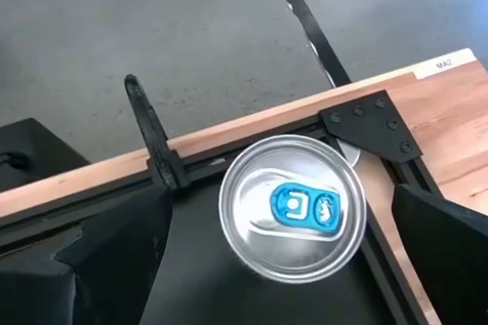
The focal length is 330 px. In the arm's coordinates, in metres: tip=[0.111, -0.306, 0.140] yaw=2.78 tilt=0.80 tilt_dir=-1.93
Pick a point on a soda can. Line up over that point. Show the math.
Soda can: pixel (294, 208)
Where the gripper would land: (280, 205)
Error right in the picture ≈ 0.005 m
Error up in the picture ≈ -0.001 m
Picture right, in the arm's axes = (cos(yaw), sin(yaw)) = (cos(2.78), sin(2.78)) = (-0.935, 0.354)
Picture up, in the arm's axes = (-sin(yaw), cos(yaw)) = (-0.354, -0.935)
Move = error right × picture right + error up × picture up = 0.005 × (-0.935, 0.354) + (-0.001) × (-0.354, -0.935) = (-0.004, 0.003) m
Goal = tip + move = (0.111, -0.306) + (-0.004, 0.003) = (0.107, -0.303) m
Length of the move = √((-0.004)² + 0.003²) = 0.005 m
Lined up before moving (within 0.02 m)? 0.005 < 0.02, so yes
